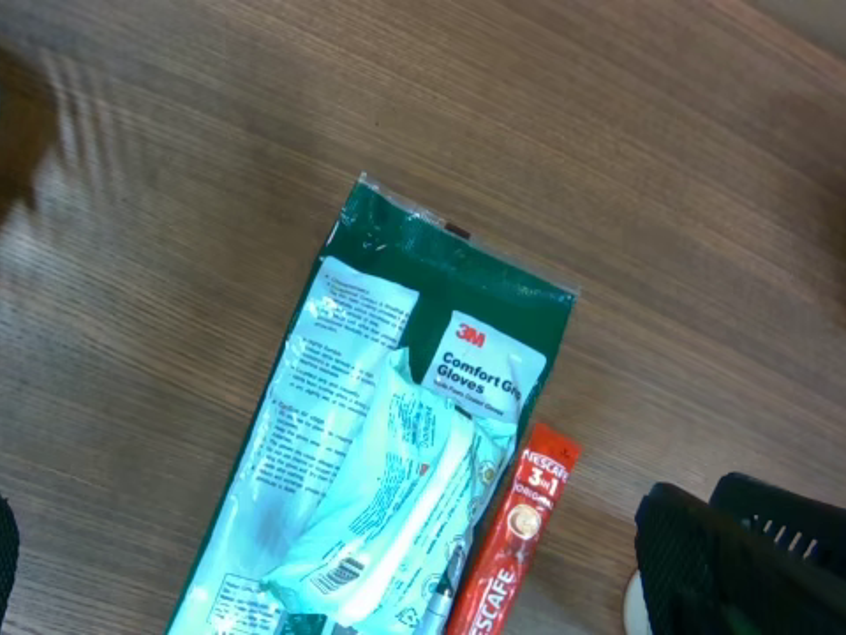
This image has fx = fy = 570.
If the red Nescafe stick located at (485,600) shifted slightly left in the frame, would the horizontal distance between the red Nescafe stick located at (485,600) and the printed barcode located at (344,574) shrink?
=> yes
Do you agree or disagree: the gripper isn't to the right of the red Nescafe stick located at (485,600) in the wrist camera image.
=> agree
